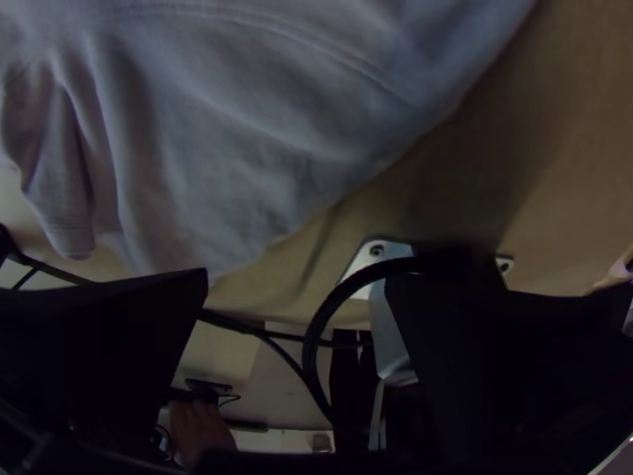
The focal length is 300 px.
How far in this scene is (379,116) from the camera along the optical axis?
98 mm

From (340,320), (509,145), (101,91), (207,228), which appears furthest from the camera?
(340,320)

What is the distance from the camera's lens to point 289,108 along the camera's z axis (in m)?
0.096

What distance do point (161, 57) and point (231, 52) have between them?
0.084 feet

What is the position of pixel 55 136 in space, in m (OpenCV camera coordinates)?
(-0.113, -0.040, 0.089)

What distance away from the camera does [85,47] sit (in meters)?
0.069

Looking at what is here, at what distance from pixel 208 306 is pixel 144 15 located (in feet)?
0.617

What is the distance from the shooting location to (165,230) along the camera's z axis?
140 millimetres

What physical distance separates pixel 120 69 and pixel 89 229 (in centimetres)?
8.5

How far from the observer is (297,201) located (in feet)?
0.423

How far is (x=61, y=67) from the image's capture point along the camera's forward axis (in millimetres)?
71

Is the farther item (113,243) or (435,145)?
(113,243)

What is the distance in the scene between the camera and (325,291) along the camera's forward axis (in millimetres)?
190

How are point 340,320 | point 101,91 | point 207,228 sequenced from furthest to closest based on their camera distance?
point 340,320, point 207,228, point 101,91

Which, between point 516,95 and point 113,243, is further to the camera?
point 113,243

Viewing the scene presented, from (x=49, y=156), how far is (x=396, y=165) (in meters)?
0.155

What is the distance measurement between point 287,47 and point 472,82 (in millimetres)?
63

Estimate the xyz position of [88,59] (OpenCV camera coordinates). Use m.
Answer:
(-0.084, -0.063, 0.072)

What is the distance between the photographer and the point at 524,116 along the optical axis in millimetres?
100

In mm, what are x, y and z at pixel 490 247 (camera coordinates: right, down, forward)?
(107, 9, 165)

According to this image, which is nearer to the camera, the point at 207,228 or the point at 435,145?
the point at 435,145

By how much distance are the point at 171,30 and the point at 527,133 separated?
5.81 inches

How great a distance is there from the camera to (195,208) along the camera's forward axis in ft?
0.429
